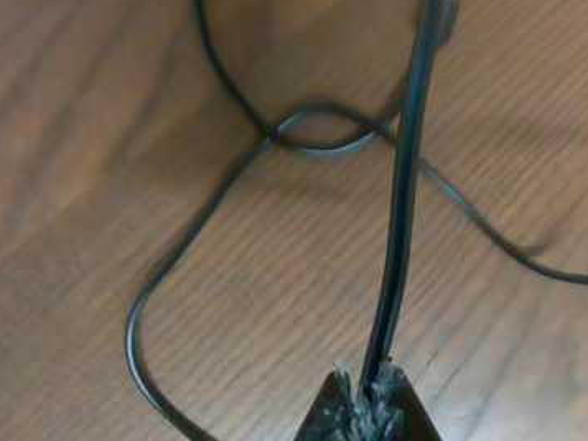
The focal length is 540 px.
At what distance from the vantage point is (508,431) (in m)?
0.20

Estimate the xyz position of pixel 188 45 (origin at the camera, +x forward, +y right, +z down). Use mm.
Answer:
(216, -40, -68)

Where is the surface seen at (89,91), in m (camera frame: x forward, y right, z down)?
(0.217, -0.078, -0.050)

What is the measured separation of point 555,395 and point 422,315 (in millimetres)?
64

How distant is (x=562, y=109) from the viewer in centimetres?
21.1

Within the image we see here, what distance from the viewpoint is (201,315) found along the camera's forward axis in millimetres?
210

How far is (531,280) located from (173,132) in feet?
0.50

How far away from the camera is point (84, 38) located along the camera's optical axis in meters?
0.22

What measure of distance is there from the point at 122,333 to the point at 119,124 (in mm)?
80

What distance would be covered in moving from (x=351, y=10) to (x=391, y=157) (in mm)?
61

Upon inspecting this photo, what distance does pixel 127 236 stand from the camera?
213 millimetres

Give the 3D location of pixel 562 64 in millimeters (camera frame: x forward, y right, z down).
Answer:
(212, 112, -65)

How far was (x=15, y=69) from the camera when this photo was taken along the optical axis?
21.8 cm

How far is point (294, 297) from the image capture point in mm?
209

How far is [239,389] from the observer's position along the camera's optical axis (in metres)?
0.21

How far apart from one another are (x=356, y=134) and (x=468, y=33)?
0.206 feet

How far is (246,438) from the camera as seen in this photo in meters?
0.21

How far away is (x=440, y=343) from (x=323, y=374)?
0.05 m
